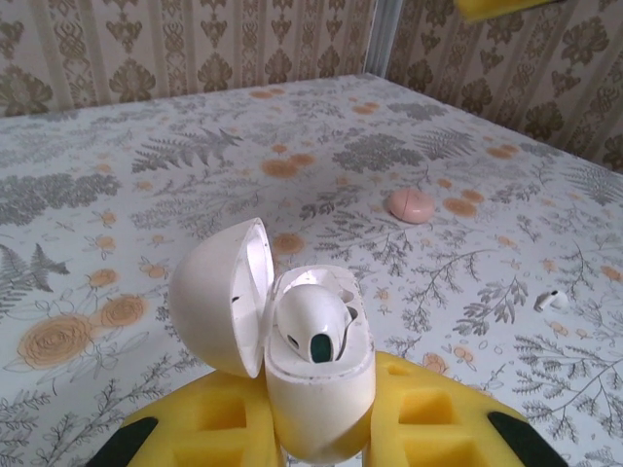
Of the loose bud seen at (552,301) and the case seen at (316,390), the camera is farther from the loose bud.
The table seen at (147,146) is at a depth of 18 inches.
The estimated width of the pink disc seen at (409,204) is 2 inches.
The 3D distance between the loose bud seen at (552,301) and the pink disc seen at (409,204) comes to 6 inches.
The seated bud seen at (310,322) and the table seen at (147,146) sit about 18 inches from each other.
